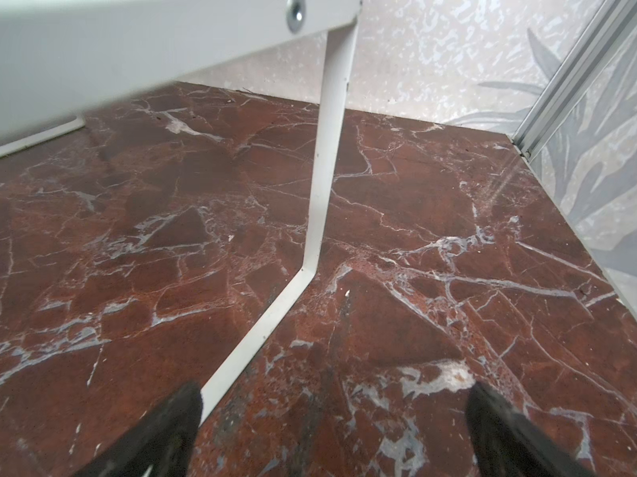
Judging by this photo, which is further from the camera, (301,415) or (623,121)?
(623,121)

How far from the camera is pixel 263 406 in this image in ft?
0.50

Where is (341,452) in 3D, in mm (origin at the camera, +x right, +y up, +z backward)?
(13, -107, -142)

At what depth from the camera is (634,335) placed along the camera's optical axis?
20.4 cm

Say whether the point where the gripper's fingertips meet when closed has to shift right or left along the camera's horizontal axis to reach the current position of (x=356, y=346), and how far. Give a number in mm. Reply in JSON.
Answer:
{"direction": "right", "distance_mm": 22}

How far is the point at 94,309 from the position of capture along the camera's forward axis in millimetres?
176

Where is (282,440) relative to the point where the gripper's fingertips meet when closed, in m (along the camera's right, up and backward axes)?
(-0.022, -0.049, -0.049)

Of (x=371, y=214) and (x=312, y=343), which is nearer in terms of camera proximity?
(x=312, y=343)

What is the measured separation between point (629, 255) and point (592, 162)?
120mm

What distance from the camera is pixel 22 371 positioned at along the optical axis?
0.15 meters

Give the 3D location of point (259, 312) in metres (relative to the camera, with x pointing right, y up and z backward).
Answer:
(-0.039, -0.047, -0.185)

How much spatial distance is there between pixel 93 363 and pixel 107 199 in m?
0.13

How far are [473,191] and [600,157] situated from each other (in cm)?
18.8

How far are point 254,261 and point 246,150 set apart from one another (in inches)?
5.45

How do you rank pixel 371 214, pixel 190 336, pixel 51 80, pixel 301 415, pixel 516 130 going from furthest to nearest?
pixel 516 130, pixel 371 214, pixel 190 336, pixel 301 415, pixel 51 80

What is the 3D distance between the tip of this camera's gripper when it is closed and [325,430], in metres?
0.07

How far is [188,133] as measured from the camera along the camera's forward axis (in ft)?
0.99

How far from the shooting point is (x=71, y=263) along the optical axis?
0.19 metres

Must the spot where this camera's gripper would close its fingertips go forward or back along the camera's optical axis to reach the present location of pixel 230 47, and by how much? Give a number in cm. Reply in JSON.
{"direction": "back", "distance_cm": 4.1}

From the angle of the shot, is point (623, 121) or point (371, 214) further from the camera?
point (623, 121)

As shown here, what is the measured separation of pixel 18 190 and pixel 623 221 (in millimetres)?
593

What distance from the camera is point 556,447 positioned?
2.38 inches

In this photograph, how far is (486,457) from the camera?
0.08 meters

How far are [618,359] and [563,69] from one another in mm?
363

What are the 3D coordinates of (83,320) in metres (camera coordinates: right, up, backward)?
(-0.143, -0.047, -0.171)

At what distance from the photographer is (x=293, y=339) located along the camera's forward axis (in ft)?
0.58

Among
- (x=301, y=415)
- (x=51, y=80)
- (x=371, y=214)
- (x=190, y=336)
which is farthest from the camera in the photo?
(x=371, y=214)
